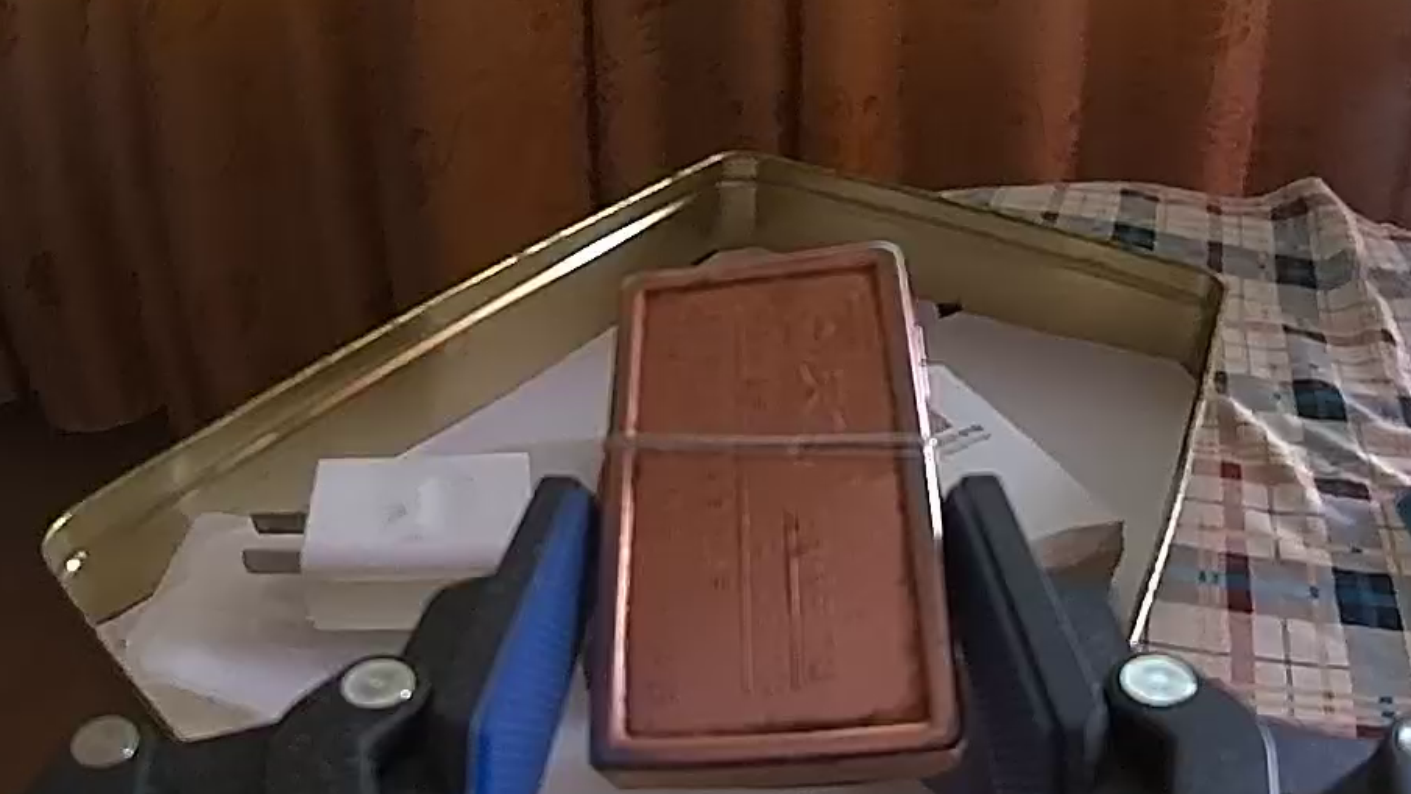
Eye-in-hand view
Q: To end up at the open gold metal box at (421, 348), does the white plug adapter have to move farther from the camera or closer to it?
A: farther
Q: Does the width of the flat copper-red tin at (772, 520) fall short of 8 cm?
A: yes
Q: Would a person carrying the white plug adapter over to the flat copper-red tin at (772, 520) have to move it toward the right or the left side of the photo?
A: right
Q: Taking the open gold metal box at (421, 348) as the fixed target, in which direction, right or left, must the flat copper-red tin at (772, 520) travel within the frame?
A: left
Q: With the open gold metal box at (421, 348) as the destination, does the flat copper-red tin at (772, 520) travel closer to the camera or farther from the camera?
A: farther
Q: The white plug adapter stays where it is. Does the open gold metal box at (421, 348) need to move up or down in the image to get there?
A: down
